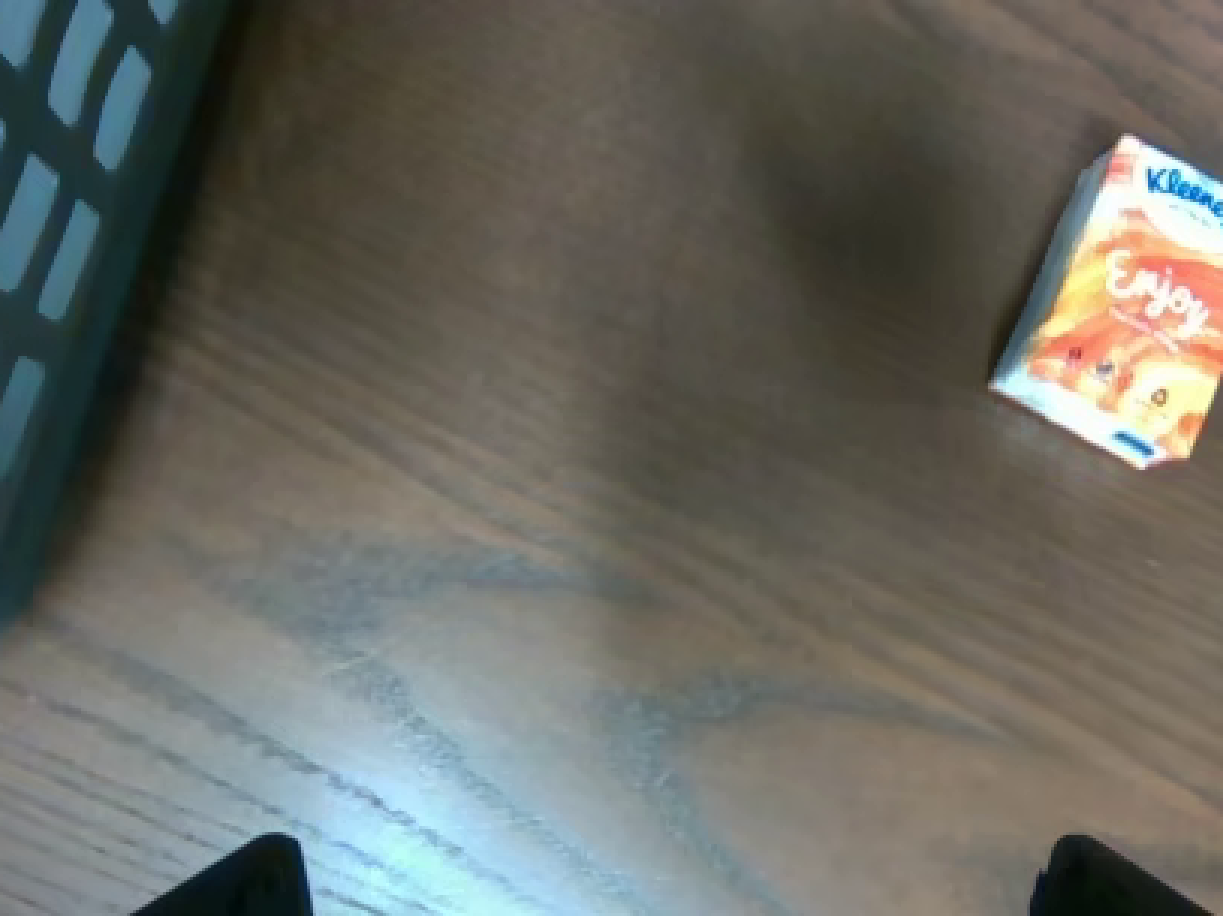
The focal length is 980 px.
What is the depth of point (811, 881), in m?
0.26
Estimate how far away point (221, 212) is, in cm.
26.5
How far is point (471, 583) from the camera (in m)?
0.26
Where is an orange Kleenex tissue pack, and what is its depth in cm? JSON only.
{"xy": [1164, 239], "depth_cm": 25.2}
